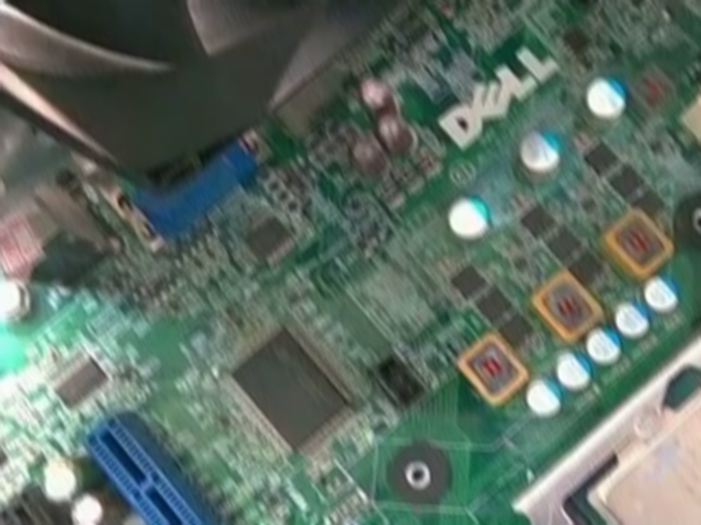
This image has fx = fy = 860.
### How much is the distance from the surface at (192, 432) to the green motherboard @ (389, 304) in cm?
4.4

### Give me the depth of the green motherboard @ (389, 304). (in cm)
16.4

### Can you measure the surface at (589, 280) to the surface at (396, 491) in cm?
5.3

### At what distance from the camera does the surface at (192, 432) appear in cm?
16.5

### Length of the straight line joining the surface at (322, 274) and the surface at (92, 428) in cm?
4.9

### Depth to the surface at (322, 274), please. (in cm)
16.6

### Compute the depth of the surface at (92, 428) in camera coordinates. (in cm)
15.7

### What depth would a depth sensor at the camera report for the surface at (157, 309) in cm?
16.9

